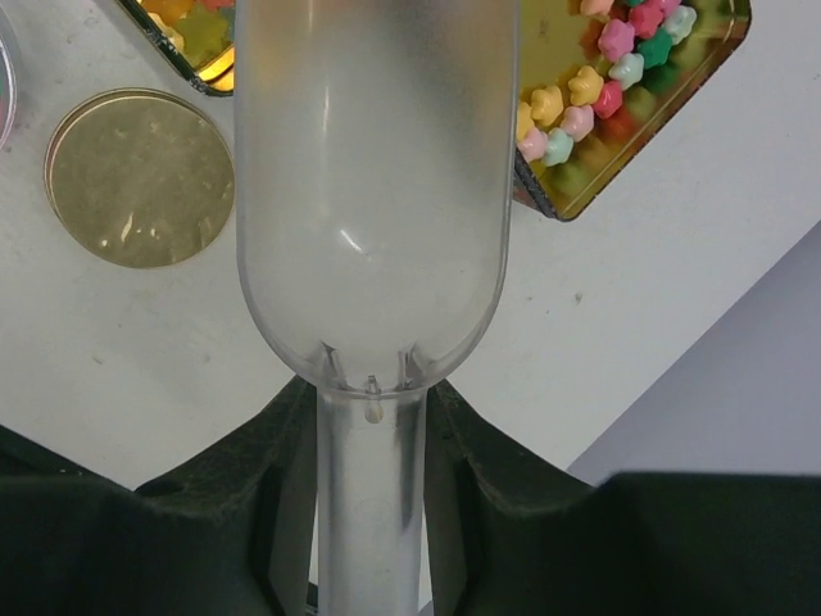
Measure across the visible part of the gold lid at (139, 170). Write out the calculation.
Real size ≈ 8.2 cm
Endpoints: (139, 89), (139, 267)
Apparent size = 267 - 89 = 178 px
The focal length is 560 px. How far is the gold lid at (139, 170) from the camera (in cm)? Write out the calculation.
Depth = focal length * real size / apparent size = 560 * 8.2 / 178 = 25.8 cm
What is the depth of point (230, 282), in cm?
30.8
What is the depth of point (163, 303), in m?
0.296
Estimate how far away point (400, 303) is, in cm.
11.4
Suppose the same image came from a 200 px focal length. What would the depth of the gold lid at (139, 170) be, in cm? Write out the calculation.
Depth = focal length * real size / apparent size = 200 * 8.2 / 178 = 9.2 cm
